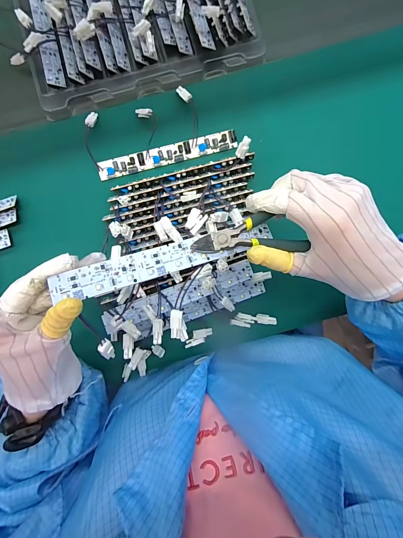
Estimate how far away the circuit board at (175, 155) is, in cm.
38.8
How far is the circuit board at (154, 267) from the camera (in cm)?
23.7
